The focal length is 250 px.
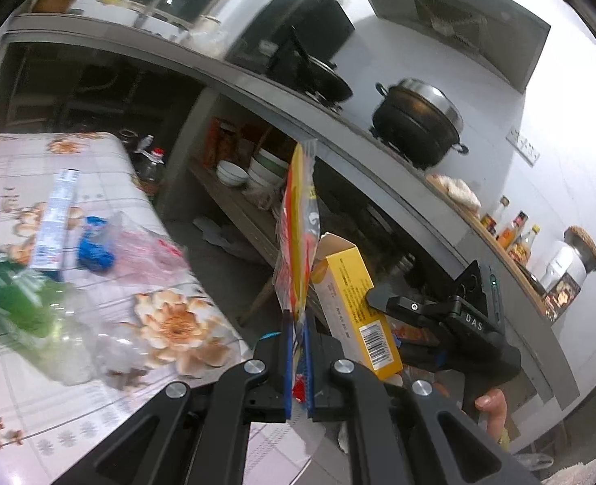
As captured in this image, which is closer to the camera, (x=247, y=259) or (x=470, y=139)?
(x=470, y=139)

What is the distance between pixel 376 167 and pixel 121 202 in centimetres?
49.2

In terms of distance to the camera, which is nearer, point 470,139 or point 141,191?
point 141,191

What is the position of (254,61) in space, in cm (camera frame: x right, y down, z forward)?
(-20.8, -91.5, 100.7)

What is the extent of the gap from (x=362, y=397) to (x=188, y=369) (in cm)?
20.9

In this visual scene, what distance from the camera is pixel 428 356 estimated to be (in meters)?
0.22

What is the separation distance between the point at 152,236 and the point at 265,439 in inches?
11.70

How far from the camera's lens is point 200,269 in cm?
99.2

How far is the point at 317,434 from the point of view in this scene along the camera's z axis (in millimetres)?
220

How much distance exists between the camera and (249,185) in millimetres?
931

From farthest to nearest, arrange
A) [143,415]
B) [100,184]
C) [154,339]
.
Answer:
1. [100,184]
2. [154,339]
3. [143,415]

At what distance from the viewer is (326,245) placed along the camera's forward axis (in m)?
0.23

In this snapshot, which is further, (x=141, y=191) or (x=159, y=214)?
(x=159, y=214)

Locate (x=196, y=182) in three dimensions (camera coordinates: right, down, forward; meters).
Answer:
(-0.462, -0.277, 1.056)

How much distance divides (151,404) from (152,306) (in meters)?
0.22

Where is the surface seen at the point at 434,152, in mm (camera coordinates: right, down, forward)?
(409, -276, 639)

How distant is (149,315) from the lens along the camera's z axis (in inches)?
8.84

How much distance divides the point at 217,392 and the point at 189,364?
188mm

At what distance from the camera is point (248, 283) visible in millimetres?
1103

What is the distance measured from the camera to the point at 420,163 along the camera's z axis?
26.92 inches

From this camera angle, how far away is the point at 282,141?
4.025 feet

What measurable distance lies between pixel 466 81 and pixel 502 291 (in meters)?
1.01

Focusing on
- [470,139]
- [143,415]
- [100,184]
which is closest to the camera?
[143,415]
